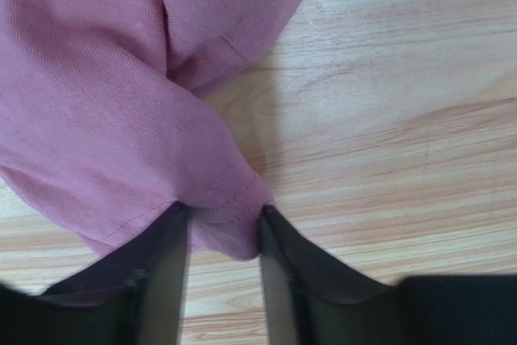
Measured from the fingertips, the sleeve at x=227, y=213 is 0.01 meters away.
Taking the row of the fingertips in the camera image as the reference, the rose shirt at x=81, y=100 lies above it.
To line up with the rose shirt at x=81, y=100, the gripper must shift left.
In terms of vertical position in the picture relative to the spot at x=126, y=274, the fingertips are further up.
